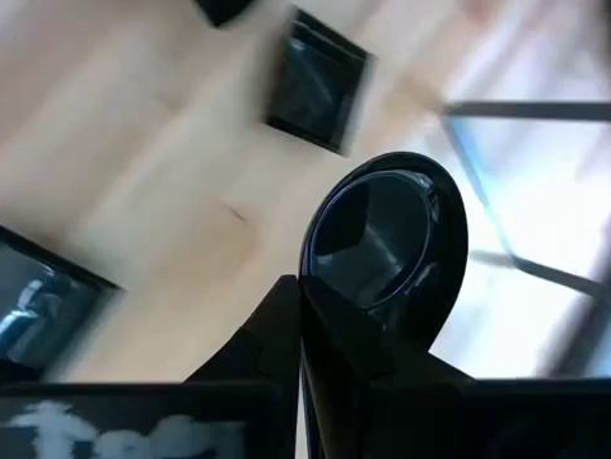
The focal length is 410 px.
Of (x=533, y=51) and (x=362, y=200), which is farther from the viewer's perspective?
(x=533, y=51)

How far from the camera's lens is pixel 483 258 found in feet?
1.32

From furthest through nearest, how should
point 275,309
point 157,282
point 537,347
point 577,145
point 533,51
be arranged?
point 537,347 > point 577,145 > point 533,51 > point 157,282 > point 275,309

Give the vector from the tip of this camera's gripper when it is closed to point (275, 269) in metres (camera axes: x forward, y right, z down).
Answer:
(0.147, -0.020, 0.006)

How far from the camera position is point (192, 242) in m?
0.22

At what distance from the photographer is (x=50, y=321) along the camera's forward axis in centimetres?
17.3

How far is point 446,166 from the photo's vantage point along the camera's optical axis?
13.37 inches

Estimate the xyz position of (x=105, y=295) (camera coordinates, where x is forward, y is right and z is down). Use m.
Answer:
(0.186, -0.094, 0.031)

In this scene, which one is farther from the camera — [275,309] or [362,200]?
[362,200]

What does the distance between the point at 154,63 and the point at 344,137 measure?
116 mm

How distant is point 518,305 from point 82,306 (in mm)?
446

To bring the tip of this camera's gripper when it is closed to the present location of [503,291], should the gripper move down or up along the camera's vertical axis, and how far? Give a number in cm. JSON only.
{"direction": "down", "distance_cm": 4.5}

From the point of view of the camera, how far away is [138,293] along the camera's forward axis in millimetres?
205

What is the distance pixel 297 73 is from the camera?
0.22 m

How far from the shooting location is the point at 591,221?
1.776ft

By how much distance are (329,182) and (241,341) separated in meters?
0.20

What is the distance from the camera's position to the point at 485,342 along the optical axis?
444 mm

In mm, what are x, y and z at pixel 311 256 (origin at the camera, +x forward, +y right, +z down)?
(121, 1, 8)

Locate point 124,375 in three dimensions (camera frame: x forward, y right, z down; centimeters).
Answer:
(21.0, -9.6, 7.7)

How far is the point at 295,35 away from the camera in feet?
0.71

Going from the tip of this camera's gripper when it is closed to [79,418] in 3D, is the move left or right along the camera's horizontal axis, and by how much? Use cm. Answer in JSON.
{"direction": "left", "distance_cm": 1.9}

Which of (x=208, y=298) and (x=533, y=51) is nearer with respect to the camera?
(x=208, y=298)

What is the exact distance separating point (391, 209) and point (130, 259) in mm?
132

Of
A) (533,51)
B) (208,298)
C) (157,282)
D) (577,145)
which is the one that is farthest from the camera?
(577,145)

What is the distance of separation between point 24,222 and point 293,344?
153 millimetres

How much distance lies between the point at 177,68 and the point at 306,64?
7.0 cm

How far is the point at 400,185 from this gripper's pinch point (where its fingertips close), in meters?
0.05
